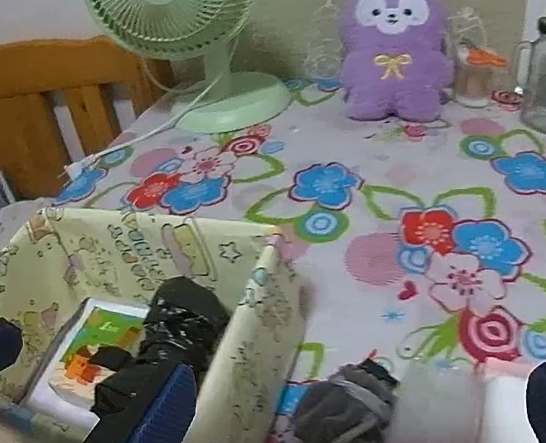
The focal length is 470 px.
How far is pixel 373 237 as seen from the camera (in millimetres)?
399

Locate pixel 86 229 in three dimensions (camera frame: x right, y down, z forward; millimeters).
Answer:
(-134, 5, 318)

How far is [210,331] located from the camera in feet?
0.876

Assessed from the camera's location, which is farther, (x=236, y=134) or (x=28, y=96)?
(x=28, y=96)

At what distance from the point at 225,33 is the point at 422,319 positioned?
0.383 m

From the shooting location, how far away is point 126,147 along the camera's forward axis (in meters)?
0.607

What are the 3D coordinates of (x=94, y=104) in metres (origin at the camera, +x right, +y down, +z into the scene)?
(-0.340, -0.216, 0.820)

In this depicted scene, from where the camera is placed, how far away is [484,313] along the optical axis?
31.5 cm

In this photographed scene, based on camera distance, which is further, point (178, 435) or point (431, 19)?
point (431, 19)

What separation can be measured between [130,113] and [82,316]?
1.869 ft

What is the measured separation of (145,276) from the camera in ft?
1.060

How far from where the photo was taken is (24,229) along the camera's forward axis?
0.311 metres

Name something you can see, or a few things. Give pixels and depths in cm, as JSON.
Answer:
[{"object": "purple plush toy", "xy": [395, 54], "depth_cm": 53.1}, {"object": "cream patterned fabric box", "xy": [257, 329], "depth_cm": 23.1}, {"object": "picture book", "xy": [89, 351], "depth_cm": 29.5}, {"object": "white tissue pack", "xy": [517, 435], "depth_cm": 20.8}]

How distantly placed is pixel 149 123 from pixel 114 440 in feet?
2.029

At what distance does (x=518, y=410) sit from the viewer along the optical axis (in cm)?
22.0

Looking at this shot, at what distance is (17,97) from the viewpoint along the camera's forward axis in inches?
33.68

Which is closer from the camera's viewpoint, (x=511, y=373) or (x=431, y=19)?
(x=511, y=373)

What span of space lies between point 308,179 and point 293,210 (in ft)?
0.178
